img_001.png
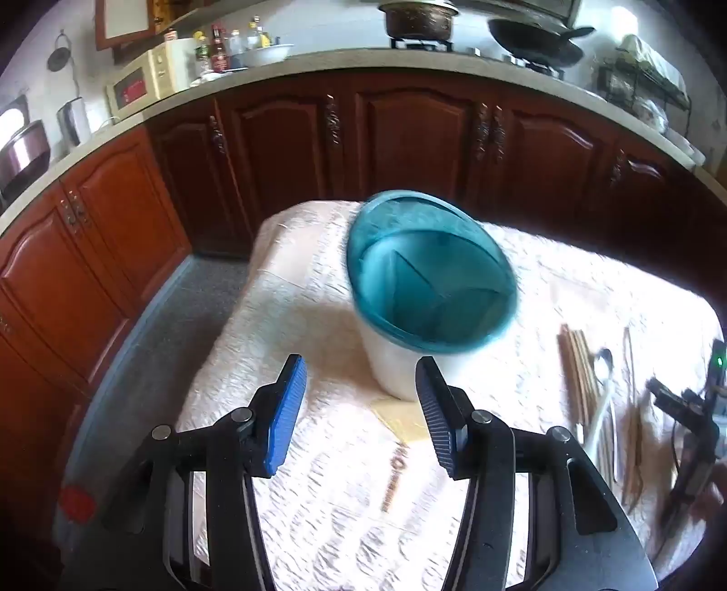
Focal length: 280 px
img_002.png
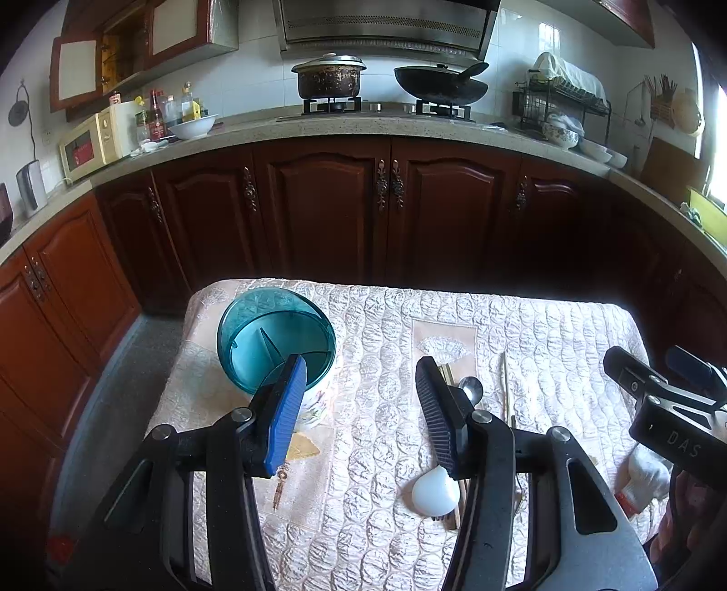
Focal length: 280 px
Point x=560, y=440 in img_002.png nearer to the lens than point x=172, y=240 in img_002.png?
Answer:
Yes
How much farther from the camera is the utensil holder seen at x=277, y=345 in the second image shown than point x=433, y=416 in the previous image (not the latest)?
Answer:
23.1cm
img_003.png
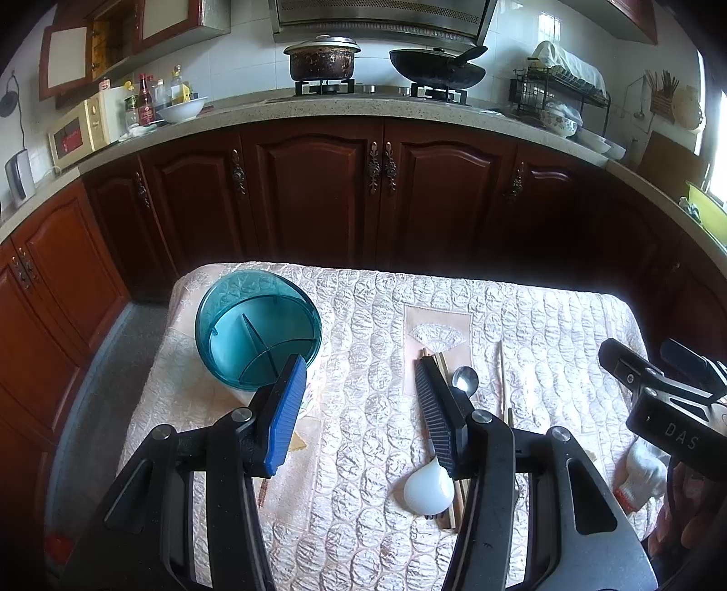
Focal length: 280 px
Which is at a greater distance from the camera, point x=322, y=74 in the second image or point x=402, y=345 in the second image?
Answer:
Point x=322, y=74 in the second image
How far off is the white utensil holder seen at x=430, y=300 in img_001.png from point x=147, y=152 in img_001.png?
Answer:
Around 120.1cm
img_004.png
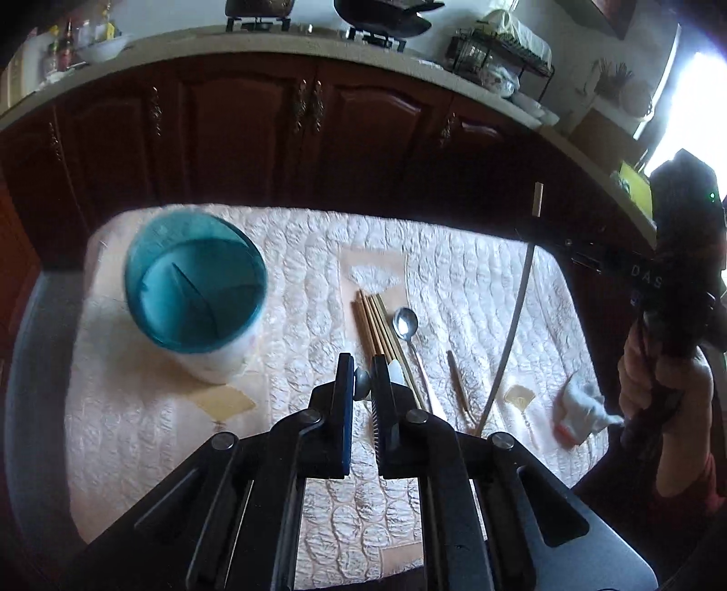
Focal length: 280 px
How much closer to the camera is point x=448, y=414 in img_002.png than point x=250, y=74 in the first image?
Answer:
47.7cm
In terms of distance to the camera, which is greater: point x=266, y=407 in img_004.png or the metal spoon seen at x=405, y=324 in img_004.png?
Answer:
The metal spoon seen at x=405, y=324 in img_004.png
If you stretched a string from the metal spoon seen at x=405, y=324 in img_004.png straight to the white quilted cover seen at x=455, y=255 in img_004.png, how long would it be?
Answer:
Around 15.4cm
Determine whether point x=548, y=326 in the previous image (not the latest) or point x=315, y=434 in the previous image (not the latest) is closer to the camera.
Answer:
Point x=315, y=434 in the previous image (not the latest)
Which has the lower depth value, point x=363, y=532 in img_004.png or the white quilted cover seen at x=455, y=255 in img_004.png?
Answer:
Point x=363, y=532 in img_004.png
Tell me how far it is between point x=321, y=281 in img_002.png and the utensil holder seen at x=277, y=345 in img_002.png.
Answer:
Around 69.2cm
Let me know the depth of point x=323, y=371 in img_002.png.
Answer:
Around 25.9cm
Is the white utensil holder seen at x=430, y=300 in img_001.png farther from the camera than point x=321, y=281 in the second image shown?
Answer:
No
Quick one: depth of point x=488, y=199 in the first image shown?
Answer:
Around 72.5cm
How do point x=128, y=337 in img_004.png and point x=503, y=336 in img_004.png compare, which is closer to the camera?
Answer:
Point x=128, y=337 in img_004.png
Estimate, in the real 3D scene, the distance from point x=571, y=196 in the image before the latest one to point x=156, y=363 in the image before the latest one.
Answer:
Around 120.6cm
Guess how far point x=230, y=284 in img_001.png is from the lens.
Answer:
Around 112.2cm
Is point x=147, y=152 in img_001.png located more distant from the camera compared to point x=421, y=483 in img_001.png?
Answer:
Yes
